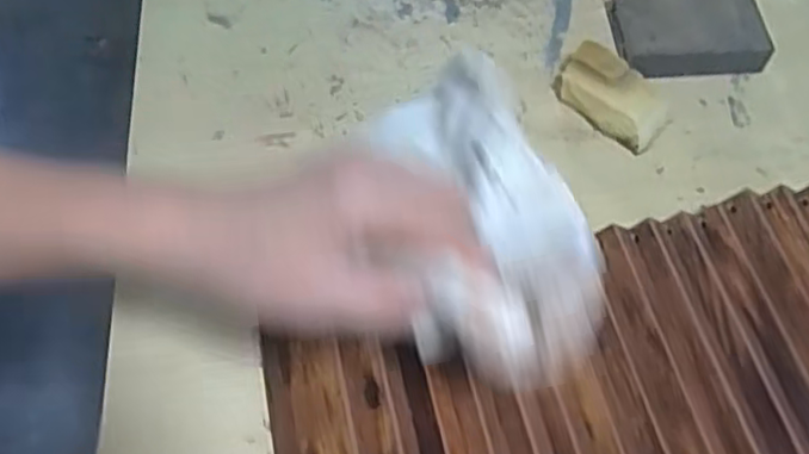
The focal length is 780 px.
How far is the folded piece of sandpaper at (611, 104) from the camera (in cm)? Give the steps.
Edges: (564, 58), (659, 133)
Physical span ≈ 8.5 cm
Apparent span = √((659 - 564)² + (133 - 58)²) = 121 px
Depth = focal length × physical span / apparent span = 780 × 8.5 / 121 = 54.8 cm
